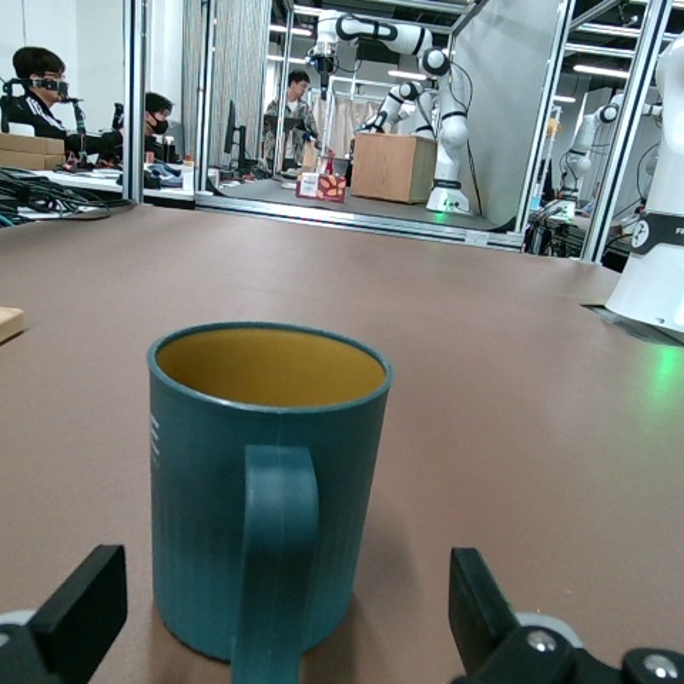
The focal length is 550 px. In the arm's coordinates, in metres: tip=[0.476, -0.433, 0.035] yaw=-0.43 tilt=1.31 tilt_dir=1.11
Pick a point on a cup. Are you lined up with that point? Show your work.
Cup: at (267, 485)
Going straight down, the gripper lands at: (290, 556)
Error right in the image ≈ -0.007 m
Error up in the image ≈ -0.015 m, ignoring height (the point only appears above the landing spot because of the viewpoint)
Image right, in the arm's axes = (cos(yaw), sin(yaw)) = (cos(-0.43), sin(-0.43)) = (0.909, -0.417)
Image up, in the arm's axes = (-sin(yaw), cos(yaw)) = (0.417, 0.909)
Move = error right × image right + error up × image up = -0.007 × (0.909, -0.417) + (-0.015) × (0.417, 0.909) = (-0.013, -0.011) m
Target = tip + move = (0.476, -0.433) + (-0.013, -0.011) = (0.463, -0.444) m
Length of the move = √((-0.013)² + (-0.011)²) = 0.017 m
Lined up (within 0.02 m)? 0.017 < 0.02, so yes
